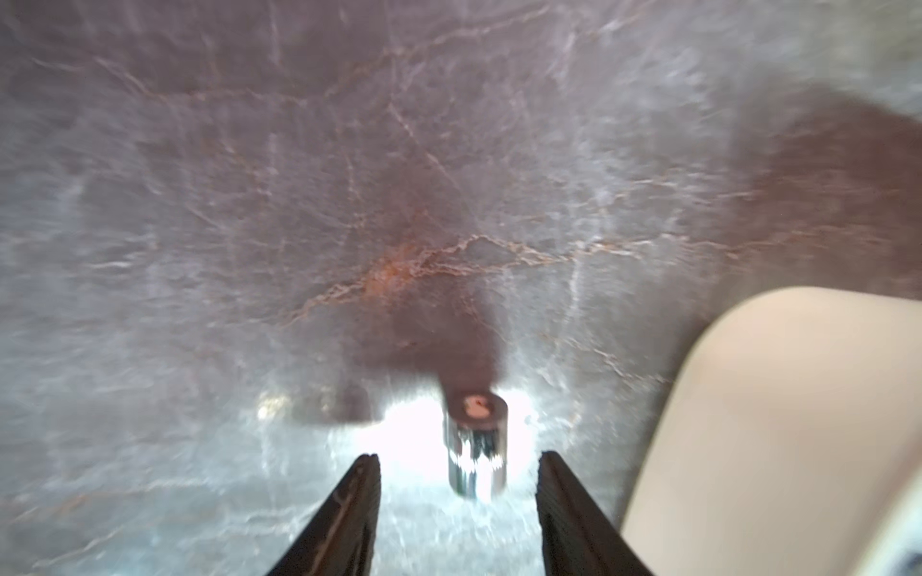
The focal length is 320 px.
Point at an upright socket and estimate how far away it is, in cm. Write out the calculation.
Location: (476, 443)
Opposite edges: (445, 445), (507, 446)
Apparent size = √((507 − 445)² + (446 − 445)²) = 62 px
True size ≈ 1.9 cm
Depth = focal length × true size / apparent size = 320 × 1.9 / 62 = 9.8 cm
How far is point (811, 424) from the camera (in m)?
0.076
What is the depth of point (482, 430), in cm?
9.6
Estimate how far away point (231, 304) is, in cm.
9.4
